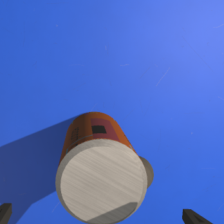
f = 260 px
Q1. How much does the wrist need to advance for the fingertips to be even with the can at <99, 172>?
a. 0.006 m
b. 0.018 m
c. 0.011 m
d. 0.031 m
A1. d

